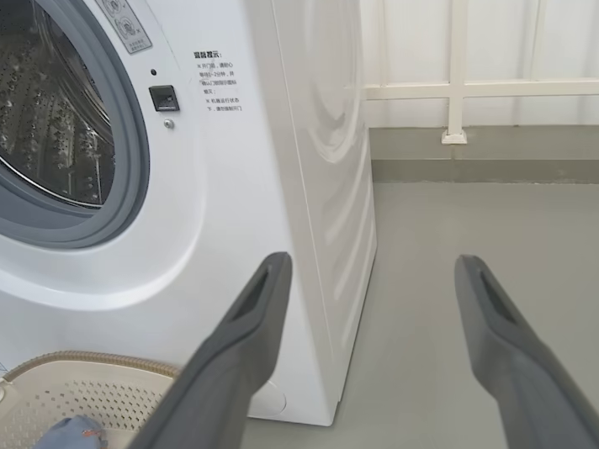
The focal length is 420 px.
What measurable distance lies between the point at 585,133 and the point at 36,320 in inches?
48.14

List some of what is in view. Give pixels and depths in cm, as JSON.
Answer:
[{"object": "cream basket", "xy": [33, 401], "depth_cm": 57.7}, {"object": "white washing machine", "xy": [294, 107], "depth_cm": 36.2}]

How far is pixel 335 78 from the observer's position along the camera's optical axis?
0.483m

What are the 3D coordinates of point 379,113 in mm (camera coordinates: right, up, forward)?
(227, 318, 1164)

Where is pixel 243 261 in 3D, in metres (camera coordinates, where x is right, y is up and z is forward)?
(-0.051, -0.034, 0.406)

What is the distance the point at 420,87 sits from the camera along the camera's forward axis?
100.2 cm

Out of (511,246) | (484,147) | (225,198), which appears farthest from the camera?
(484,147)

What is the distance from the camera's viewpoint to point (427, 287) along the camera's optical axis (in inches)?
29.02

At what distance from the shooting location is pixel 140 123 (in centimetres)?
37.5

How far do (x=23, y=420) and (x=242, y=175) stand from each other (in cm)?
46.1

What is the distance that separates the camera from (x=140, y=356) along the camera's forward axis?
1.796ft

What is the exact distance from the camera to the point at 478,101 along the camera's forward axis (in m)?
1.105

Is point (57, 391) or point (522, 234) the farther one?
point (522, 234)

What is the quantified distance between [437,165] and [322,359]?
707mm

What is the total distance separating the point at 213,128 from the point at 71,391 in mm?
450

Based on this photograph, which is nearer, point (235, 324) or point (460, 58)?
point (235, 324)

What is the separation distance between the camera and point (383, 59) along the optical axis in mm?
1013

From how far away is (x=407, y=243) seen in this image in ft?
2.795
